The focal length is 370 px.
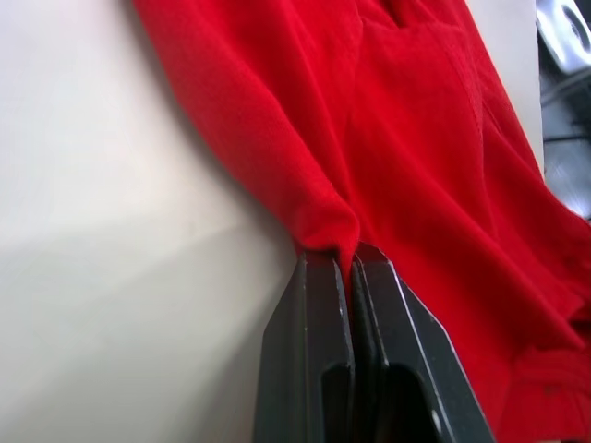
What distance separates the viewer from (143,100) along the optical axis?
8.6cm

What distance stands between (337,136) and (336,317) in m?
0.060

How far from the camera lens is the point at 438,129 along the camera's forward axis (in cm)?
13.3

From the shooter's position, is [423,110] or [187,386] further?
[423,110]

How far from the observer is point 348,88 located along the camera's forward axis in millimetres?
114

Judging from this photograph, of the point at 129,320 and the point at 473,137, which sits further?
the point at 473,137

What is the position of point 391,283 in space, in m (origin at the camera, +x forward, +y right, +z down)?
(0.070, 0.018, 0.012)

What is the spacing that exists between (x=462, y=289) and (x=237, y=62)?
9.1cm

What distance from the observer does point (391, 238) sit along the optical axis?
11.0cm

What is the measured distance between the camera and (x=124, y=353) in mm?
73

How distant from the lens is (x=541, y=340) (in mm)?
117

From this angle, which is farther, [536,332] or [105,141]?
[536,332]

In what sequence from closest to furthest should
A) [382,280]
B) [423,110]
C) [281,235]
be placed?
[382,280], [281,235], [423,110]

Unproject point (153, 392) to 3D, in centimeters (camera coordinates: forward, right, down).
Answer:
(7.4, -2.9, 3.5)

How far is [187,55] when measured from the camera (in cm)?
8.7

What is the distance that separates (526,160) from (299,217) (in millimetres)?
144

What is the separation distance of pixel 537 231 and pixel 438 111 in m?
0.078

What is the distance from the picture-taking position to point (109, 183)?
83mm

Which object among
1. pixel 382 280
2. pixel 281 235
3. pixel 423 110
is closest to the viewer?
pixel 382 280

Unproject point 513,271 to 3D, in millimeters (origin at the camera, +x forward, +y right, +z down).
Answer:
(114, 69, 16)

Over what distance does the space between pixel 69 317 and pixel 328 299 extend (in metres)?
0.050

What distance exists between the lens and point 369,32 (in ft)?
0.434

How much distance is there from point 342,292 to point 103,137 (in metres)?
0.065
